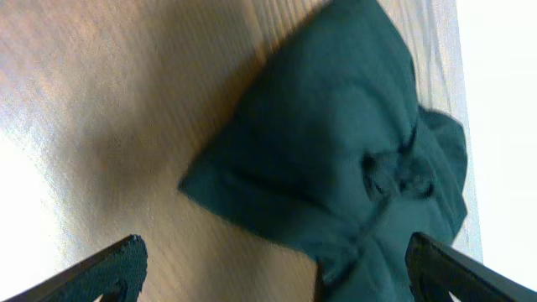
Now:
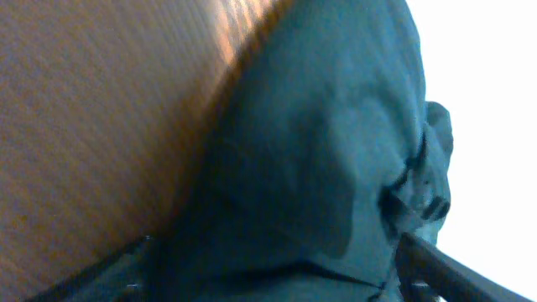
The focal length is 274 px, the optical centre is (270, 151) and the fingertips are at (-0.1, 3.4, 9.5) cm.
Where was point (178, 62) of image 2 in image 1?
[230, 57]
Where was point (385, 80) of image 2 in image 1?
[367, 77]
